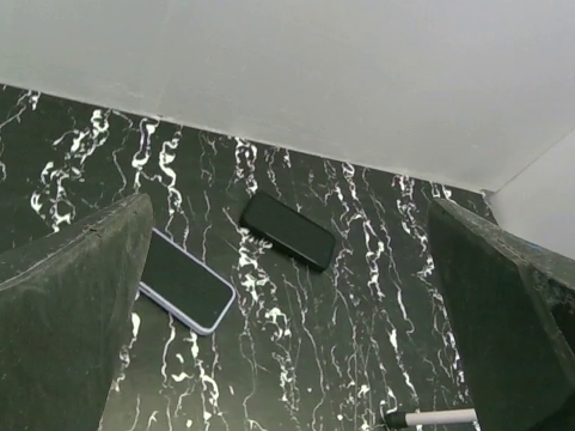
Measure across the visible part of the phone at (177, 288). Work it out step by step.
Physical span ~ 7.8 cm
Edges: (163, 308), (198, 260)
Apparent span = sqrt((198 - 163)**2 + (308 - 260)**2) = 59 px
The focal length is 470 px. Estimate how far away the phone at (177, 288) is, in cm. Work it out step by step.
Depth = focal length * physical span / apparent span = 470 * 7.8 / 59 = 62.1 cm
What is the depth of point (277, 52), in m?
0.711
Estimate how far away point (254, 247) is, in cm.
67.9
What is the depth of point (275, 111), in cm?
79.8
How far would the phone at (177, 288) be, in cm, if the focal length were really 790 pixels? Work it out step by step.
Depth = focal length * physical span / apparent span = 790 * 7.8 / 59 = 104.4 cm
